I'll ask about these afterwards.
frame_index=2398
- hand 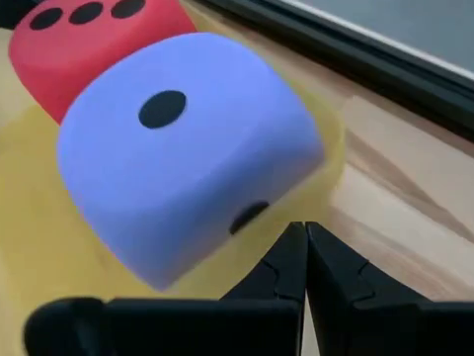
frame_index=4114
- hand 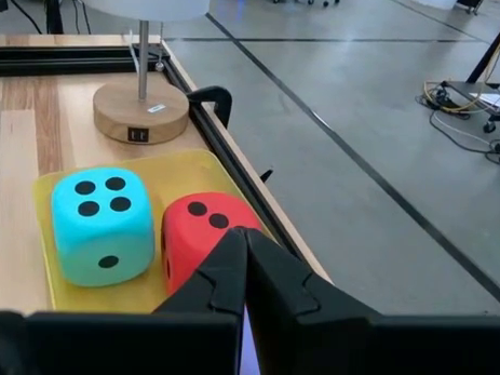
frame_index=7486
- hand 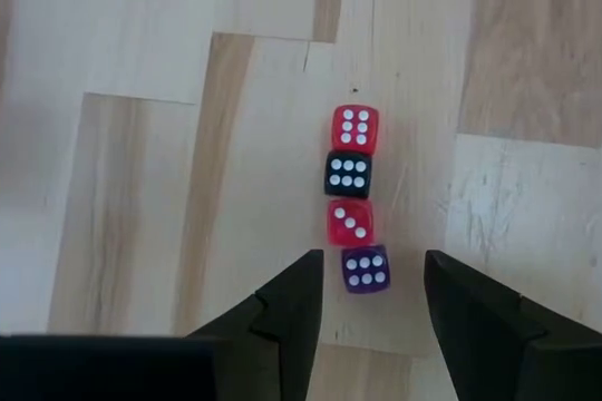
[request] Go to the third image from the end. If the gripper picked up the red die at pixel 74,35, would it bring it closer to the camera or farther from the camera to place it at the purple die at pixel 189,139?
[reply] closer
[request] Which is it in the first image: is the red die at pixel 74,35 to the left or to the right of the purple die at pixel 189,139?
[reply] left
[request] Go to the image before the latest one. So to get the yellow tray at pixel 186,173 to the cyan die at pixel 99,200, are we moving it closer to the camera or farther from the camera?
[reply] closer
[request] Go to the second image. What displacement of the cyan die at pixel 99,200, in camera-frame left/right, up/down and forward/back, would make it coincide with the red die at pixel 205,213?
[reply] right by 8.8 cm, down by 1.1 cm, forward by 0.8 cm
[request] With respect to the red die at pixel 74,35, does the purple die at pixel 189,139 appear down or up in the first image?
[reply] down
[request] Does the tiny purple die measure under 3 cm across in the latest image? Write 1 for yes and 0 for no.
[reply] 1
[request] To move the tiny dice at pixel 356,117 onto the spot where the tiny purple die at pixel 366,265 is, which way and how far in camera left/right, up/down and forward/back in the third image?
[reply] right by 0.3 cm, down by 4.4 cm, back by 0.2 cm
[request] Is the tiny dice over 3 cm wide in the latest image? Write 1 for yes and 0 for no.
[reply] 0
